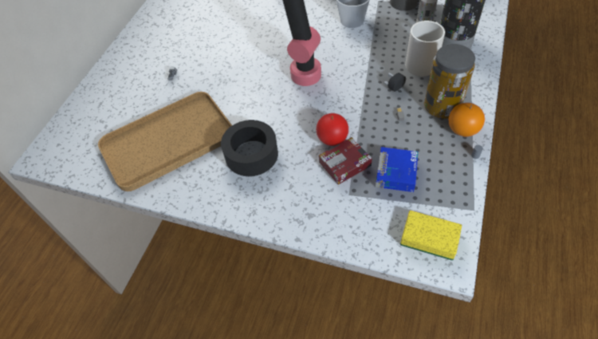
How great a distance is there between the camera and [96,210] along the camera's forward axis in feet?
4.502

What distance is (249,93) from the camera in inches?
44.81

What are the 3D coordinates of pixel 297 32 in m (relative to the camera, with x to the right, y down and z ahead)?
(-0.003, -0.297, 1.033)

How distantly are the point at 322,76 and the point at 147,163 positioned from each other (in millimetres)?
456

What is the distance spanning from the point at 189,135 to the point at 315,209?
0.342 m

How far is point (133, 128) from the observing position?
1.090m

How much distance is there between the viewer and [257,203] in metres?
0.957

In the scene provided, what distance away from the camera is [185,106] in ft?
3.681

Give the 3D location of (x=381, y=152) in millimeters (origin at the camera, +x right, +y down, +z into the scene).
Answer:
(169, -34, 974)

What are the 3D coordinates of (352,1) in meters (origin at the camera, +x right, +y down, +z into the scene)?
(0.140, -0.446, 1.267)

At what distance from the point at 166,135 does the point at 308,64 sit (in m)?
0.364

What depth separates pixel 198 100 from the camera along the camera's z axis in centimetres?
113.2

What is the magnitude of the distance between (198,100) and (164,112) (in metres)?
0.083

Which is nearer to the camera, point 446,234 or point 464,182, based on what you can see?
point 446,234

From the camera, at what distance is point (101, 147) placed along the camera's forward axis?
3.480 feet

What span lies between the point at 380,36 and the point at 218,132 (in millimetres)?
497

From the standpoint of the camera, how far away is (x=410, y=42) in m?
1.093

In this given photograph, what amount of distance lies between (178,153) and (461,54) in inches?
24.67

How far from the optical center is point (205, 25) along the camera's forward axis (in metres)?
1.299
